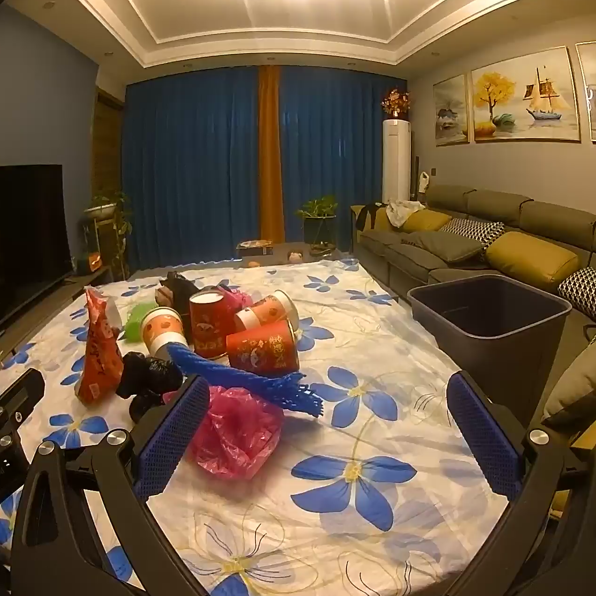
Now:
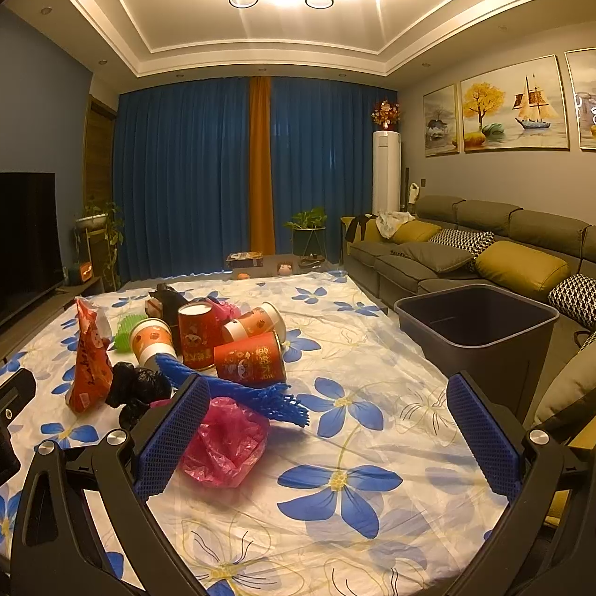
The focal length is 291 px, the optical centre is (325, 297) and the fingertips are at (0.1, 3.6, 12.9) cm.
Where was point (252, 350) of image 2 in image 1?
[265, 338]
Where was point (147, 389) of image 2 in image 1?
[159, 379]
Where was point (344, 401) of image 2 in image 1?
[358, 391]
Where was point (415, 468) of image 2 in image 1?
[429, 460]
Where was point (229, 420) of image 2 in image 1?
[244, 411]
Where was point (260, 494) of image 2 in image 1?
[274, 486]
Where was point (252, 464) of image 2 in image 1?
[267, 456]
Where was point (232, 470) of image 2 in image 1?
[247, 462]
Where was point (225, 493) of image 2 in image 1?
[239, 485]
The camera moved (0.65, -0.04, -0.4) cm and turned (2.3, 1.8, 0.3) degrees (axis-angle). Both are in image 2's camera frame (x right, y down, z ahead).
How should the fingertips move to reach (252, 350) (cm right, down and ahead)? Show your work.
Match in image 1: (265, 338)
Lens distortion: small
With the camera's turn undone = (265, 338) rotated by (-2.3, -1.8, -0.3) degrees = (255, 351)
Disparity in x = 255 − 252 = 3 px, too small to triangulate
Estimated depth ≈ 35.0 cm
Right of the camera ≈ -9.0 cm
Down from the camera ≈ 6.6 cm
Offset = (right, down, depth) − fingertips = (-9.0, 6.6, 35.0) − (0.1, 3.6, 12.9) = (-9.1, 3.0, 22.1) cm
Would closing now pinch that exact spot? no
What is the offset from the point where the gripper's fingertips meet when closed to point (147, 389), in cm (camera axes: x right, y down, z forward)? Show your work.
Match in image 1: (159, 379)
Lens distortion: too large to triangulate
Estimated depth ≈ 27.6 cm
Right of the camera ≈ -20.3 cm
Down from the camera ≈ 10.6 cm
Offset = (right, down, depth) − fingertips = (-20.3, 10.6, 27.6) − (0.1, 3.6, 12.9) = (-20.4, 7.0, 14.7) cm
Would closing now pinch that exact spot? no
